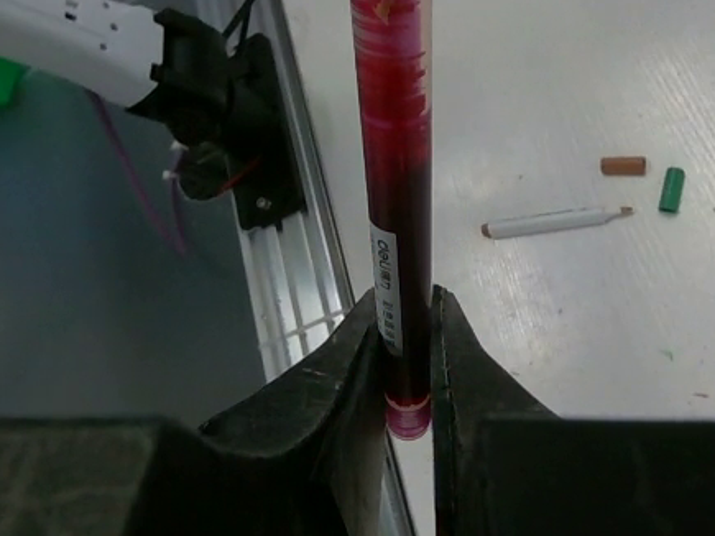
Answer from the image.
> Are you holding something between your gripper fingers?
Yes, there is something held between my gripper fingers.
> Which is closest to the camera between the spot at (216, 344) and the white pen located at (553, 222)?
white pen located at (553, 222)
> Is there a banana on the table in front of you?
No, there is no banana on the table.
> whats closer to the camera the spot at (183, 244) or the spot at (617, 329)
spot at (617, 329)
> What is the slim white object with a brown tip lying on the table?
It is a marker pen with its cap off.
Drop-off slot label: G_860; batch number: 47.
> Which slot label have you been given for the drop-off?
The drop-off slot label is G_860.
